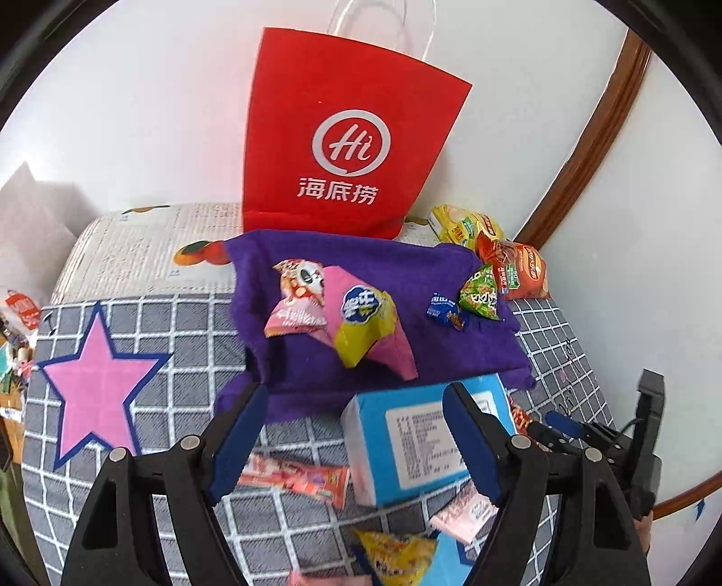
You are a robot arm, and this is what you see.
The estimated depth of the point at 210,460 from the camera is 6.3 centimeters.
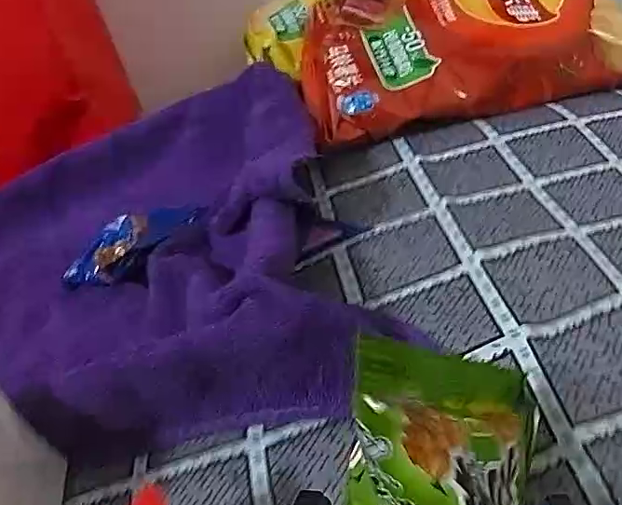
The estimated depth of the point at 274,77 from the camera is 29.7 centimeters.
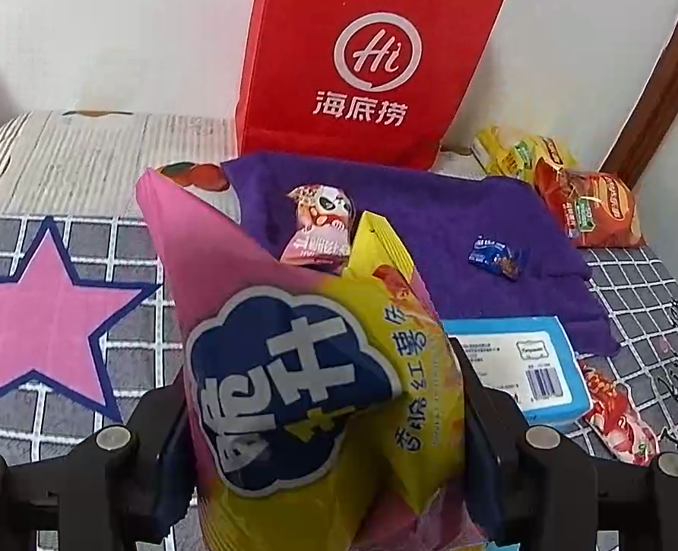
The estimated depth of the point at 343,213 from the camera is 39.3 centimeters.
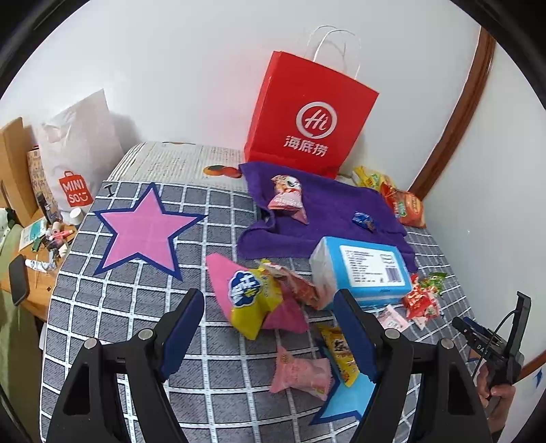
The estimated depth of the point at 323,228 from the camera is 37.6 centimeters.
